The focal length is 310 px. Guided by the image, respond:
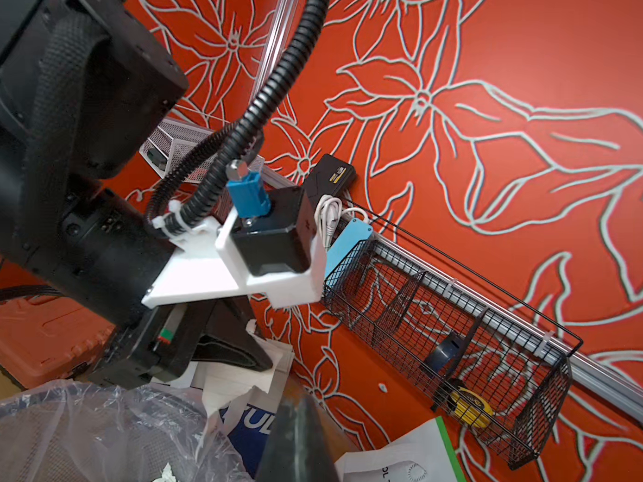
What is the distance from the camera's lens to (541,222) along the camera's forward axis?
50.9cm

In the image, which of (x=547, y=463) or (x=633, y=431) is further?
(x=547, y=463)

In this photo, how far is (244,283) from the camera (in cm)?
13.8

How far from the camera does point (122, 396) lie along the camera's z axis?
271 mm

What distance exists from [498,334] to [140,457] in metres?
0.536

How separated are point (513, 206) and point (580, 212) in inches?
3.24

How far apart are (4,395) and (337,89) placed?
32.48 inches

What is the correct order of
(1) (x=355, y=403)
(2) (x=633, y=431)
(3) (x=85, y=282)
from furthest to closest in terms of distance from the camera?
(1) (x=355, y=403) → (2) (x=633, y=431) → (3) (x=85, y=282)

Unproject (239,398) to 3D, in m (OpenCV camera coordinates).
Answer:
(-0.113, 0.199, 0.415)

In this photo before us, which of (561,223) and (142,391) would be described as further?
(561,223)

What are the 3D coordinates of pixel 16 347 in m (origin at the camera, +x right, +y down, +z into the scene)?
(-0.512, 0.166, 0.482)

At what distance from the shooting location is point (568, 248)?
1.611 feet

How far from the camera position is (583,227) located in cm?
48.1

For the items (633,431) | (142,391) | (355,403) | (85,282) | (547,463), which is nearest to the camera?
(85,282)

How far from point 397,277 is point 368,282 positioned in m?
0.068

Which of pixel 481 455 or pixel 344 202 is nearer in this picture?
pixel 481 455

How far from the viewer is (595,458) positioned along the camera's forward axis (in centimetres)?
48.1

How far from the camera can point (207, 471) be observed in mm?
268

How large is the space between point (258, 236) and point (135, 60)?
84 mm

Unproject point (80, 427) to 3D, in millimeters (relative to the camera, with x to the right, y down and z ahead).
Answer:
(-214, 154, 260)

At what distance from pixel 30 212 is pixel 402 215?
58.9cm

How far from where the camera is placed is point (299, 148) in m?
0.797

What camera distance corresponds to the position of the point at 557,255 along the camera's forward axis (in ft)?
1.638
